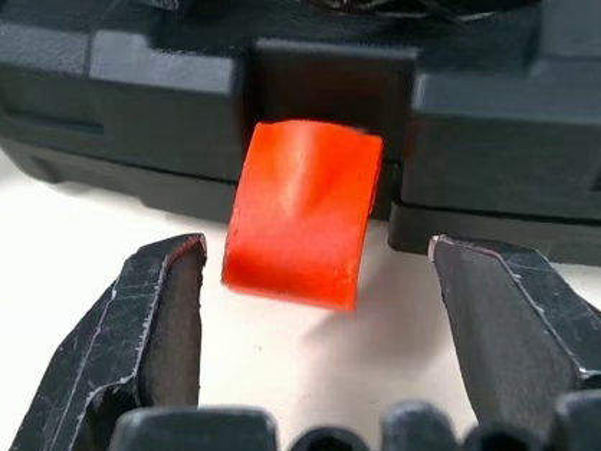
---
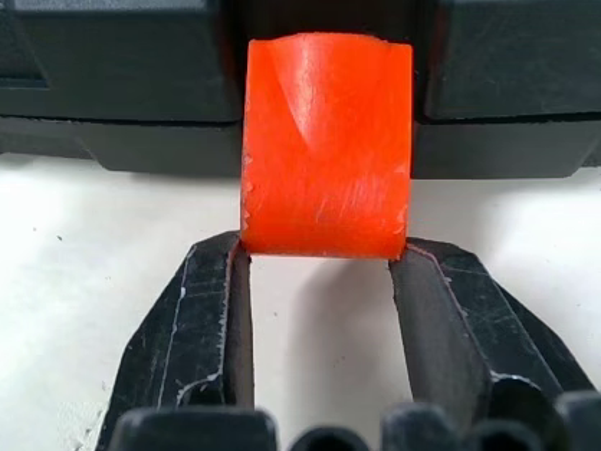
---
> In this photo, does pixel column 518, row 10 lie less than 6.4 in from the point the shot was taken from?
yes
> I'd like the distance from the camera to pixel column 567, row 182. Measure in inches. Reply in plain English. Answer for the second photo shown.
The distance between the lens and pixel column 567, row 182 is 5.5 in.
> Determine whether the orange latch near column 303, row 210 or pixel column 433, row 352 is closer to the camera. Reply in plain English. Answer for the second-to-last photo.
In the depth comparison of the orange latch near column 303, row 210 and pixel column 433, row 352, the closer one is the orange latch near column 303, row 210.
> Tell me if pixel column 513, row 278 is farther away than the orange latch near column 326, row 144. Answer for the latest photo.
yes
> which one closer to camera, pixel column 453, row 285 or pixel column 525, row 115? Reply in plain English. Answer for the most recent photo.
From the camera's viewpoint, the closer of pixel column 453, row 285 and pixel column 525, row 115 is pixel column 453, row 285.
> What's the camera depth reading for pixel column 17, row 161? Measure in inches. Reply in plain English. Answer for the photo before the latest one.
Pixel column 17, row 161 is at a depth of 6.8 in.
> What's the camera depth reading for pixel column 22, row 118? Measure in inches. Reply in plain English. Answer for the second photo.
The camera is separated from pixel column 22, row 118 by 4.8 in.
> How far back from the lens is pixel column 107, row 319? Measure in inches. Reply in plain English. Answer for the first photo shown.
The depth of pixel column 107, row 319 is 2.8 in.
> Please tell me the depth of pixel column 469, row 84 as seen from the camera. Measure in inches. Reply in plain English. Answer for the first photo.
Pixel column 469, row 84 has a depth from the camera of 4.4 in.
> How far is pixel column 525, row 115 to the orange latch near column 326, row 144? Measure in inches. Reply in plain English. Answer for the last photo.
The vector from pixel column 525, row 115 to the orange latch near column 326, row 144 has a length of 1.5 in.
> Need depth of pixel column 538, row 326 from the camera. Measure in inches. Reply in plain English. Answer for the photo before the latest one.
Pixel column 538, row 326 lies at roughly 2.8 in from the camera.
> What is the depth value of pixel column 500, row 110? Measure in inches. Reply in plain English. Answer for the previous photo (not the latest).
The distance from the camera to pixel column 500, row 110 comes out to 4.3 in.
